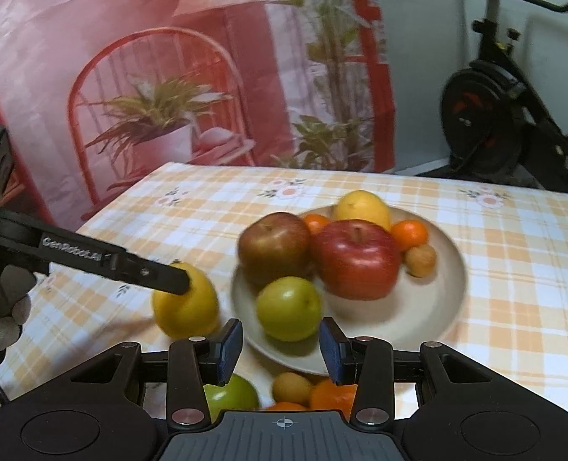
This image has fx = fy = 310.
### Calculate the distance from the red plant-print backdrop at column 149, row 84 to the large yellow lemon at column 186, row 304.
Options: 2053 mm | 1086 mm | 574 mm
574 mm

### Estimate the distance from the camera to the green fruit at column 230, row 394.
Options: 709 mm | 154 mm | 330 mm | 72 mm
154 mm

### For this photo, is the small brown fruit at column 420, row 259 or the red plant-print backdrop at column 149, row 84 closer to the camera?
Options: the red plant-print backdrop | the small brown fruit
the small brown fruit

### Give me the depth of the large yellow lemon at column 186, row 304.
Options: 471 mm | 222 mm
222 mm

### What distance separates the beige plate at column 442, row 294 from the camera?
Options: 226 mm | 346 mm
226 mm

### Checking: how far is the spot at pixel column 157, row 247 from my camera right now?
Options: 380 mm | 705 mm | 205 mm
380 mm

